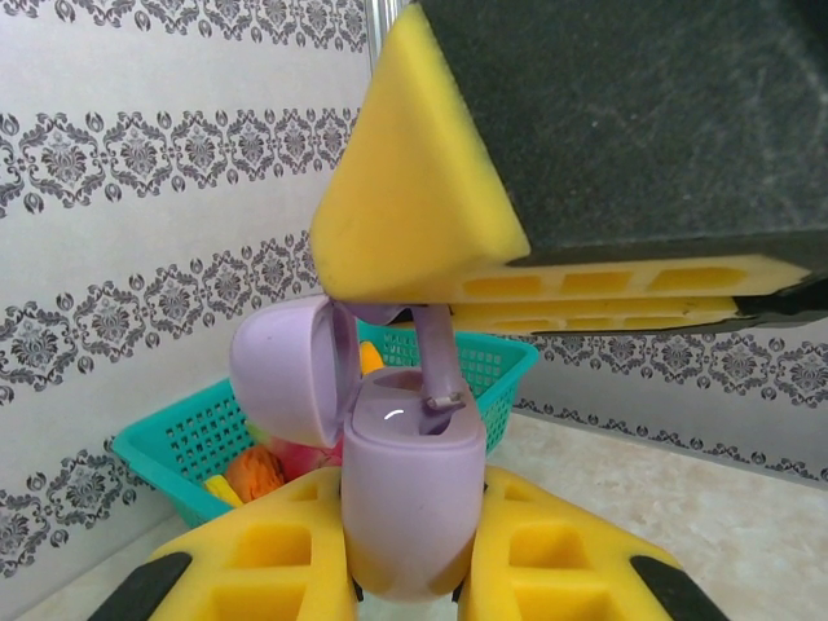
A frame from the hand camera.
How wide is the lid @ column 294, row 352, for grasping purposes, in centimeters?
2.2 centimeters.
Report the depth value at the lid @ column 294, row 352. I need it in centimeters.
7.5 centimeters.
